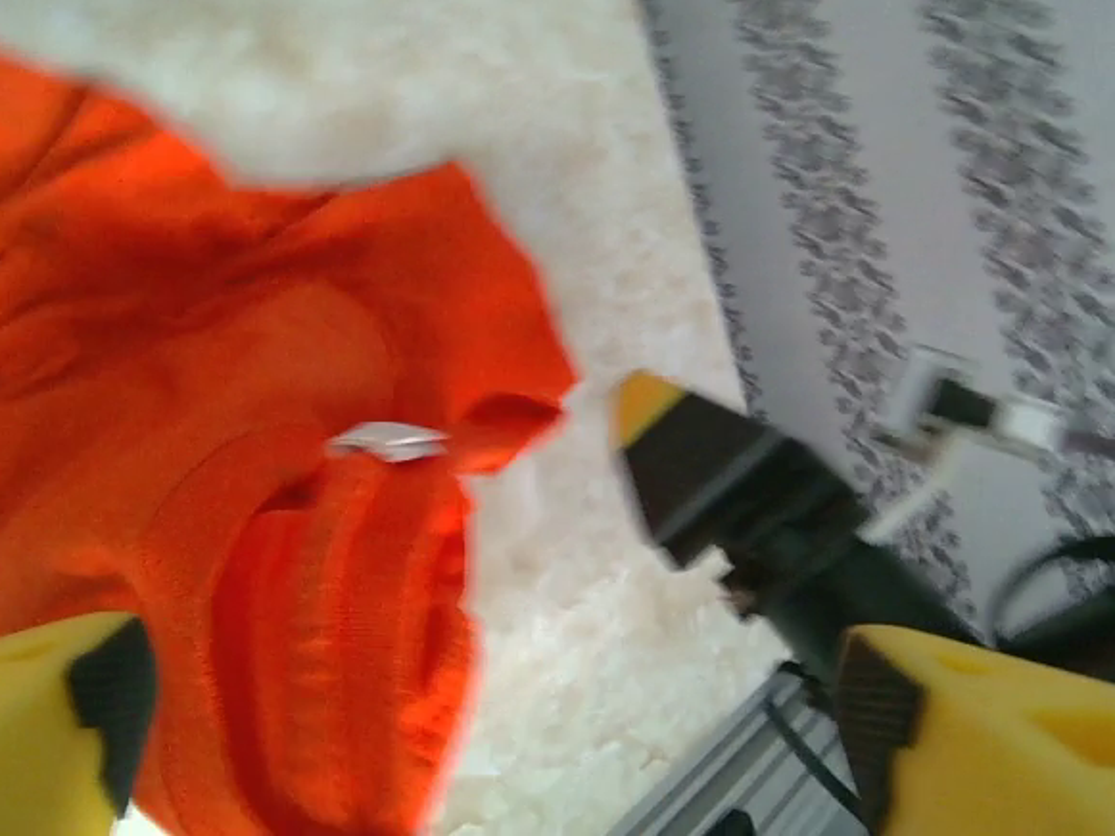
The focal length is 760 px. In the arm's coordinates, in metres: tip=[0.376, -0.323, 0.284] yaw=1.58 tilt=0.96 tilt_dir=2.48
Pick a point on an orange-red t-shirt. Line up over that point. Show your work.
Orange-red t-shirt: pixel (177, 397)
Going straight down, the gripper lands at: (43, 593)
Gap right in the picture: about 0.034 m
Gap up in the picture: about 0.077 m
Picture right, in the arm's axes = (cos(yaw), sin(yaw)) = (cos(1.58), sin(1.58)) = (-0.009, 1.000)
Picture up, in the arm's axes = (-sin(yaw), cos(yaw)) = (-1.000, -0.009)
Move = gap right * picture right + gap up * picture up = 0.034 * (-0.009, 1.000) + 0.077 * (-1.000, -0.009) = (-0.077, 0.033) m
Target = tip + move = (0.376, -0.323) + (-0.077, 0.033) = (0.299, -0.290) m
Distance to move = sqrt((-0.077)^2 + 0.033^2) = 0.084 m
Lined up already (within 0.02 m)? 0.084 >= 0.02, so no
